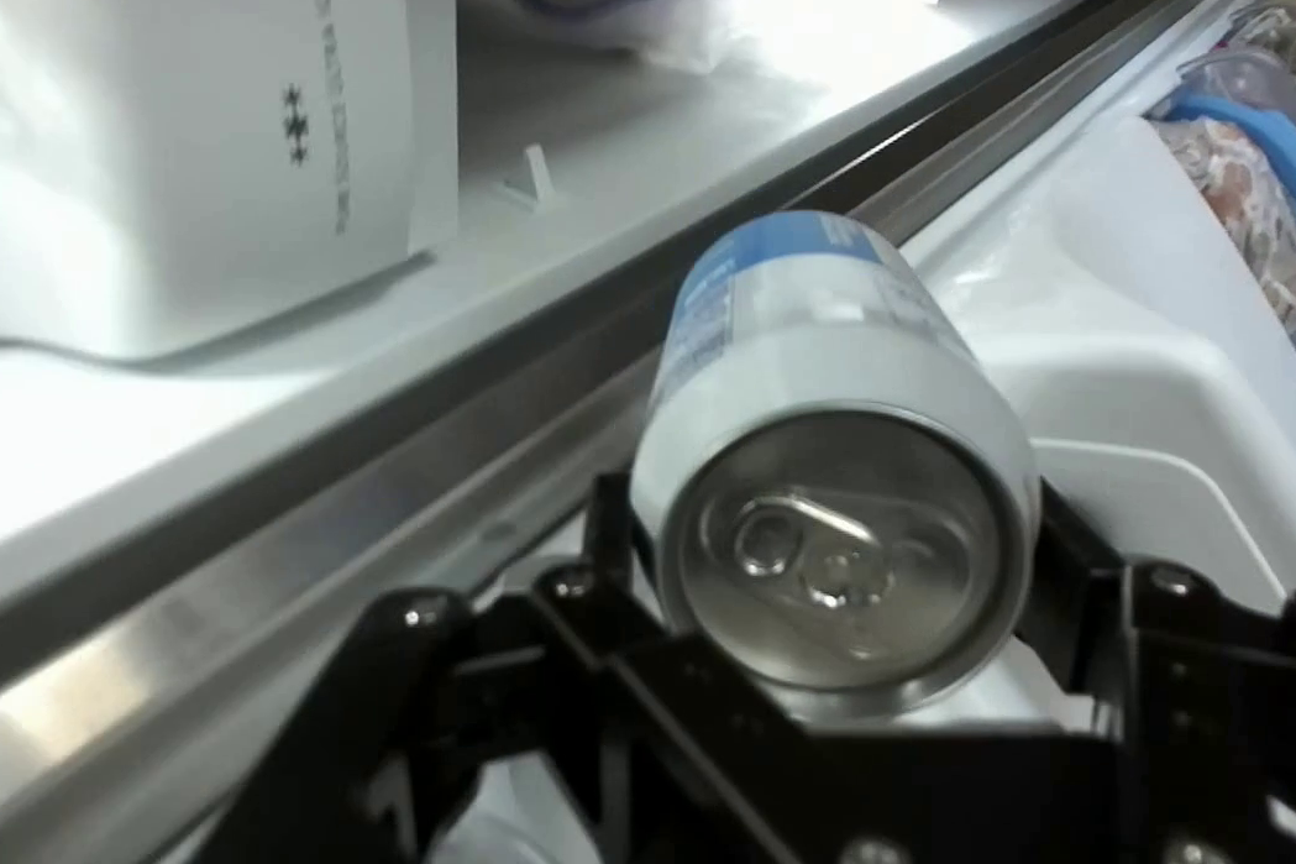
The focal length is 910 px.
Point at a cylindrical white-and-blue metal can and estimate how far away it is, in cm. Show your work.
Pixel: (827, 383)
Endpoints: (648, 407), (1039, 517)
Apparent size = sqrt((1039 - 648)^2 + (517 - 407)^2) = 406 px
True size: about 6.5 cm
Distance = focal length * true size / apparent size = 910 * 6.5 / 406 = 14.6 cm
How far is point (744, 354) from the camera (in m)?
0.15
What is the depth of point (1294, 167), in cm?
73.0
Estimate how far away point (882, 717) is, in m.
0.15
